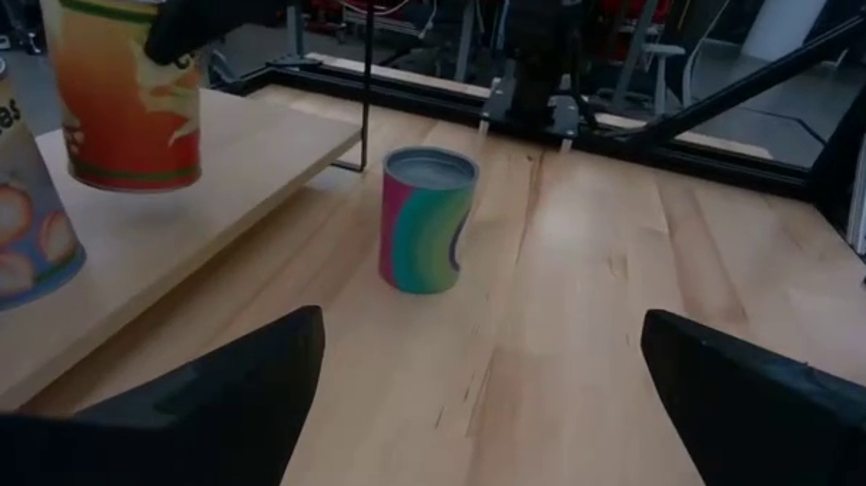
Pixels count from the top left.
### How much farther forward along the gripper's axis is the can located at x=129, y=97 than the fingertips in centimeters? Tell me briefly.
14.5 cm in the pointing direction.

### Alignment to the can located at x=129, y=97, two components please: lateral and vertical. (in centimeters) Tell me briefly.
Approximately 17.2 cm left and 5.1 cm up.

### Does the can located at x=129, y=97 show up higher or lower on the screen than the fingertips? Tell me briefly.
In the picture, the can located at x=129, y=97 appears higher than the fingertips.

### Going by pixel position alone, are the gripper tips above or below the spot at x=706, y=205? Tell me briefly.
The gripper tips appear below the spot at x=706, y=205 in the photo.

